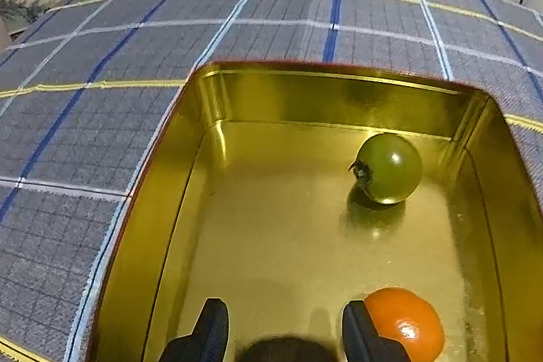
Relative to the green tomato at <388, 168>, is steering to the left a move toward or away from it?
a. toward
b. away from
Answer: b.
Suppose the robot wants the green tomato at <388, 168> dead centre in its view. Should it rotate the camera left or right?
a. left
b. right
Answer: b.
